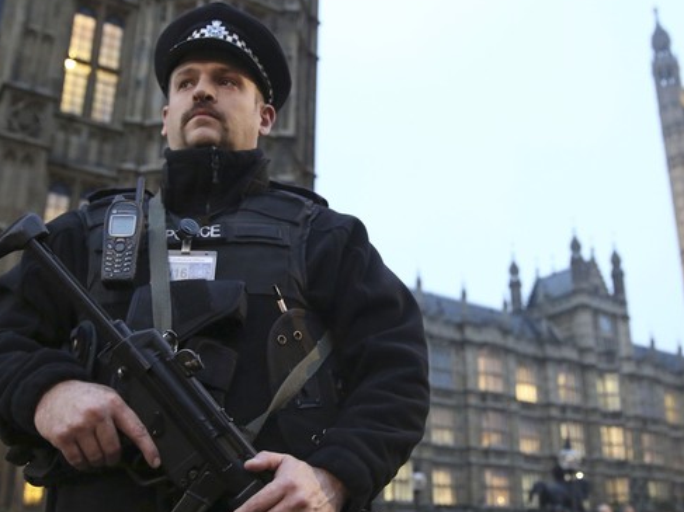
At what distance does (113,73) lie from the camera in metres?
16.0

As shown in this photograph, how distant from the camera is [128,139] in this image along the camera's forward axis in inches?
607

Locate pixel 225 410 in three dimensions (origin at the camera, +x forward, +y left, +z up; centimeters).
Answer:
(193, 30, -40)

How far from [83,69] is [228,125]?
1456cm

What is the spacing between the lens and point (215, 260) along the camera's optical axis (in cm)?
210

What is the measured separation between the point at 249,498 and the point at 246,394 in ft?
1.04

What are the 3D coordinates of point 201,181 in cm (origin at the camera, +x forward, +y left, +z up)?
(235, 43, 23)

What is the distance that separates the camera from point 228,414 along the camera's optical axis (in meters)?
1.92

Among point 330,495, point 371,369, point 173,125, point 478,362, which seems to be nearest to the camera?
point 330,495

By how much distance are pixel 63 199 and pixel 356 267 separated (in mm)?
13619

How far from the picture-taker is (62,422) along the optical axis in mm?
1727

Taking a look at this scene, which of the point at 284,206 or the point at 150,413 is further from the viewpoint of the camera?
the point at 284,206

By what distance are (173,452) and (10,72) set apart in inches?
558

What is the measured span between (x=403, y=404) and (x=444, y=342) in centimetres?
4046

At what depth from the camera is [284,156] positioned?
1555cm

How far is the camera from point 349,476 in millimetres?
1756

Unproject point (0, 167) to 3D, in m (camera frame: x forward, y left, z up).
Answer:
(13.64, 6.06, 1.57)

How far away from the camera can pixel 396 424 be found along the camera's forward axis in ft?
6.28

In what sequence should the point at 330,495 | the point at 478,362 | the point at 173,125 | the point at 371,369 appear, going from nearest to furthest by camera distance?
the point at 330,495
the point at 371,369
the point at 173,125
the point at 478,362

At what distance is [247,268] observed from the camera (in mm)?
2111

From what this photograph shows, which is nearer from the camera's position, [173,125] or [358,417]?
[358,417]

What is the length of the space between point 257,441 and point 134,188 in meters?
0.97
